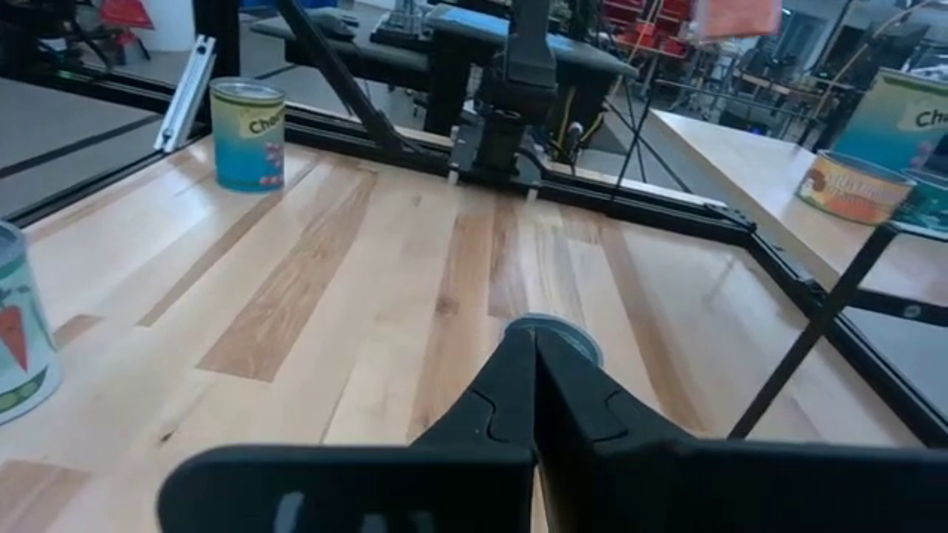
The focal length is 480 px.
Working up from the photo's lower edge, would the yellow can seen at (848, 187) be met sooner than the small can seen at (248, 102)?
(1) no
(2) yes
=> 2
Should a gripper that must stay clear of the small can seen at (248, 102) avoid moving left from the yellow can seen at (848, 187), as seen by the camera?
(1) no
(2) yes
=> 2
In a list sorted by decreasing x-coordinate, would an object exactly at the image centre come before or after the yellow can seen at (848, 187)?
(1) after
(2) before
=> 1
Which side of the photo, top or bottom, should a crop start from so that the yellow can seen at (848, 187) disappears before the small can seen at (248, 102)?
(1) top
(2) bottom
=> 2
To shove the small can seen at (248, 102) toward the middle of the image, which side of it do you press on, right or left?
(1) left
(2) right
=> 1
